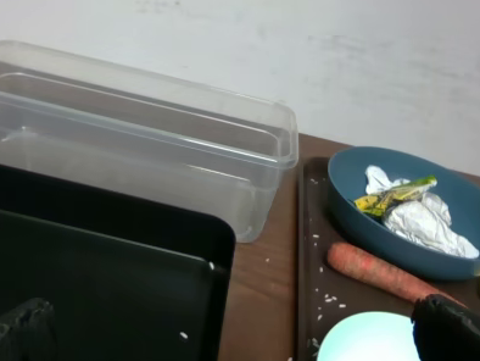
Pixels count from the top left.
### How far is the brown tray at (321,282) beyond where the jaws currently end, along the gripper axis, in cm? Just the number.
19.9

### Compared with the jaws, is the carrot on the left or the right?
right

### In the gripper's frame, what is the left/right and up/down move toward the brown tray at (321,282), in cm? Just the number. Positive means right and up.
[7.7, -16.1]

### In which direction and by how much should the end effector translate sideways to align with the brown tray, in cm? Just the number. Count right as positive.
7.7

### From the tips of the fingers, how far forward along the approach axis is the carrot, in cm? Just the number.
20.9

